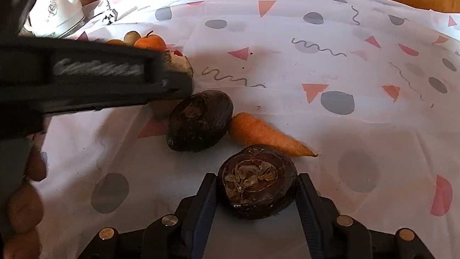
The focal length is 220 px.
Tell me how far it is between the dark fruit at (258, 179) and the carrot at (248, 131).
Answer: about 37 millimetres
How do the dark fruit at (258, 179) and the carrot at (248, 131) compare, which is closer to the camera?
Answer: the dark fruit
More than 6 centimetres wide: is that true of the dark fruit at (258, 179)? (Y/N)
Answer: N
